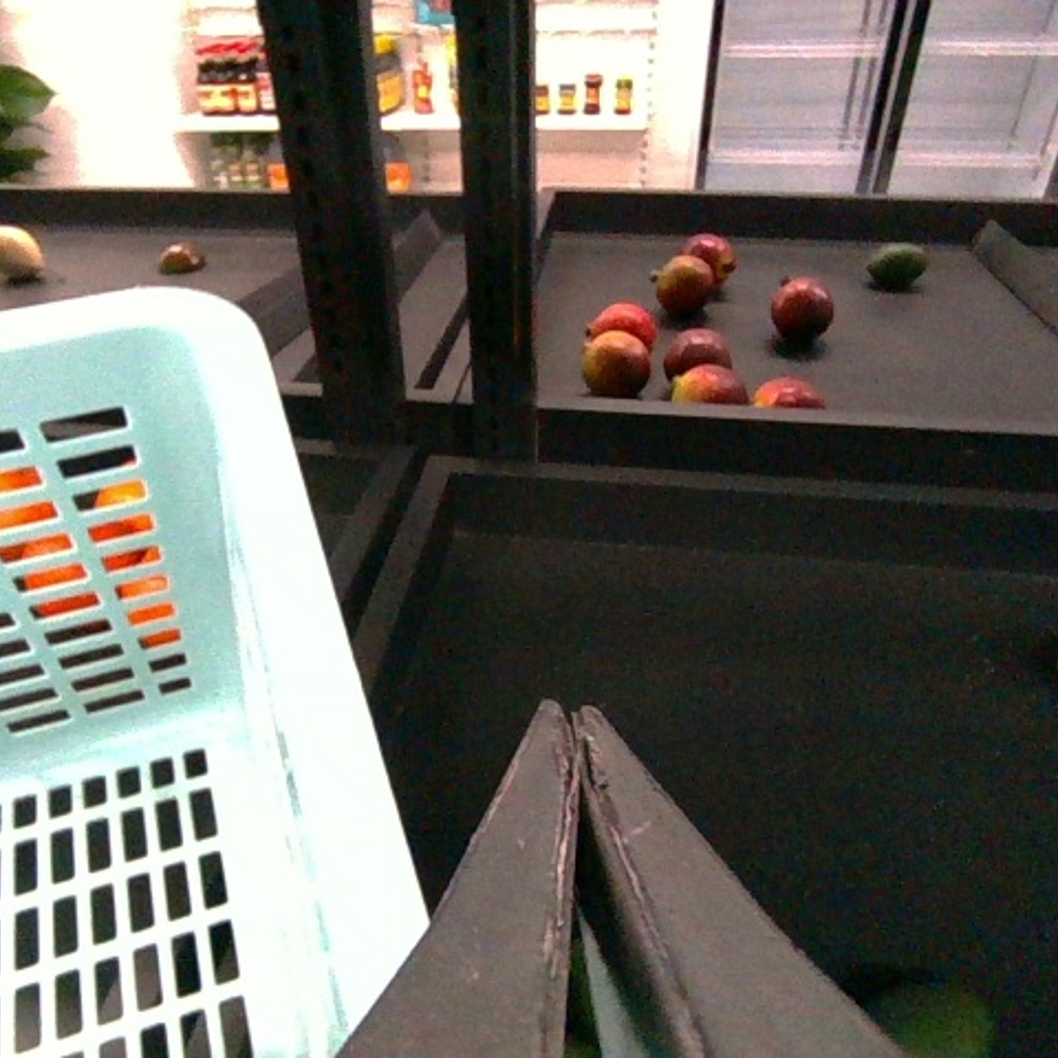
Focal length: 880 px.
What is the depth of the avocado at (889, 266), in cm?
111.9
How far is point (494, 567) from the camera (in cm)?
79.5
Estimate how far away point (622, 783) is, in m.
0.083
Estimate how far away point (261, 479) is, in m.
0.217
